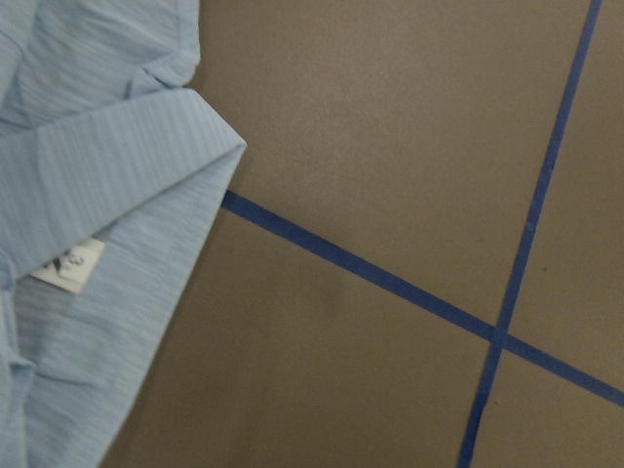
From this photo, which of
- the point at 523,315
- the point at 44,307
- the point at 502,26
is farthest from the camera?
the point at 502,26

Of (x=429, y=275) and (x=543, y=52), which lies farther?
(x=543, y=52)

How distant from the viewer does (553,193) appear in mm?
315

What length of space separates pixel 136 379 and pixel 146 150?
0.106 metres

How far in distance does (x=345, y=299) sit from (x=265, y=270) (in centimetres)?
4.8

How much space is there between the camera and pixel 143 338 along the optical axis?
208mm

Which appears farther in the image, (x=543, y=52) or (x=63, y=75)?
(x=543, y=52)

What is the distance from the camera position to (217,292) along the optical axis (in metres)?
0.224

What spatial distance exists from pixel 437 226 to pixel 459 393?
0.101m

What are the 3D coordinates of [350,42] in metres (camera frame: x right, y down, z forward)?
(0.022, -0.114, 0.270)

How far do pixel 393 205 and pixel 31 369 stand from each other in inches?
7.80

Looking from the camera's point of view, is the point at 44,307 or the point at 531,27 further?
the point at 531,27

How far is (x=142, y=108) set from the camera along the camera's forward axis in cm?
21.5

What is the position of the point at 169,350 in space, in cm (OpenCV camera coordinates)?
(-6.8, 5.6, 21.4)

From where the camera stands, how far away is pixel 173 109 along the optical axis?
0.220 m

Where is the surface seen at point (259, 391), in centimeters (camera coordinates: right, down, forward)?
(-2.7, 8.0, 22.6)

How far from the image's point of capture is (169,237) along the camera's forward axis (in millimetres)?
218

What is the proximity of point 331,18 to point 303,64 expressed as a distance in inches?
1.46

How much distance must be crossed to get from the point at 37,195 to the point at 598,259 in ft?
1.153

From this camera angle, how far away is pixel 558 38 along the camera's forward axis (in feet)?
1.103

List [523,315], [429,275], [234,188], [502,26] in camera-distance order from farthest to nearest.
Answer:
1. [502,26]
2. [523,315]
3. [429,275]
4. [234,188]

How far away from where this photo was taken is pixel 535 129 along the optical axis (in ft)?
1.038

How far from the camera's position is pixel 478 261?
0.285 m
